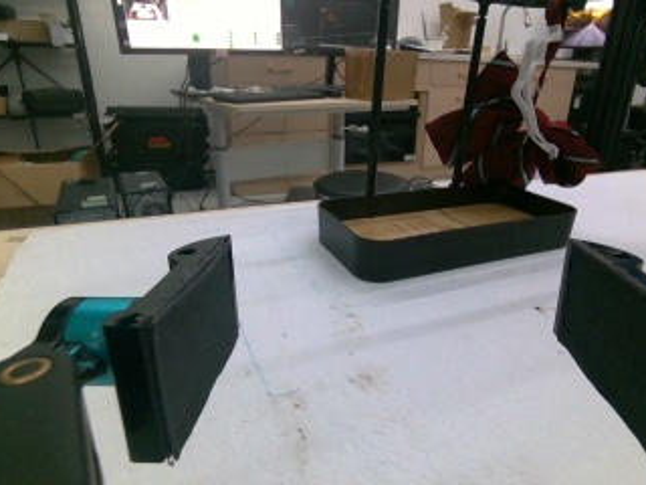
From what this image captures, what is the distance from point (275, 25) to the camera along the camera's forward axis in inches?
51.11

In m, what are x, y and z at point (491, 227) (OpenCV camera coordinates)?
(0.122, -0.011, 0.308)

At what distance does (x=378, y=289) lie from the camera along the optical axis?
11.55 inches

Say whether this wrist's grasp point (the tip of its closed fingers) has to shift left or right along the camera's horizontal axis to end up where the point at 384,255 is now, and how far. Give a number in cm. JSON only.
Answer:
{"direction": "right", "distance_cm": 2.4}

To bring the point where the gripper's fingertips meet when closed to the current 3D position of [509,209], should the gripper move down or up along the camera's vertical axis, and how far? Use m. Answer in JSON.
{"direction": "up", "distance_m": 0.041}

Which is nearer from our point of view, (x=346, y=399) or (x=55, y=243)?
(x=346, y=399)

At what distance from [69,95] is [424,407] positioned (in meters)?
2.844

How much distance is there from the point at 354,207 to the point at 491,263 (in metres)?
0.125

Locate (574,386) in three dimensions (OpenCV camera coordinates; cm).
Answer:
(11.9, 6.9, 19.9)

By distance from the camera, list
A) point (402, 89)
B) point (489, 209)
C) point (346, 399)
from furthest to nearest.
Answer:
point (402, 89), point (489, 209), point (346, 399)

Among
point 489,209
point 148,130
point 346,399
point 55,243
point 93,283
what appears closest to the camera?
point 346,399

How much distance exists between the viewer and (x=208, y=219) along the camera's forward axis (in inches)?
17.15

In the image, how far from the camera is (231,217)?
17.39 inches

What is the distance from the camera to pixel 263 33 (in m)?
1.298

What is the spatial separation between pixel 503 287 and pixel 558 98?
2.818 metres

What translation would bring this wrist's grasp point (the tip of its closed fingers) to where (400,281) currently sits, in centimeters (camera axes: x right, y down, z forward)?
(3.7, 2.0, 19.1)

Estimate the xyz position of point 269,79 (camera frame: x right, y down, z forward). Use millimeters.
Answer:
(-209, -645, 1755)

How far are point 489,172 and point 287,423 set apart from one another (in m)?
0.329

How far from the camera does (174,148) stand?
2238 millimetres

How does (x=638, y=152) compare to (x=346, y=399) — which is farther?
(x=638, y=152)

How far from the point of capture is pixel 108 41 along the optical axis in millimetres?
2425

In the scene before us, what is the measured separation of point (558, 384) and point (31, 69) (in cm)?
305.0

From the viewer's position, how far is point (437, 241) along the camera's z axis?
0.981ft

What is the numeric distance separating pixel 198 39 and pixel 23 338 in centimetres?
119.9

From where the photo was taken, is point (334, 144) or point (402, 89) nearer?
point (402, 89)

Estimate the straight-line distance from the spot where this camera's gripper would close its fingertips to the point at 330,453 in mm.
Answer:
91

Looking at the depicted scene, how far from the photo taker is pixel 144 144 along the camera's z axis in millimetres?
2215
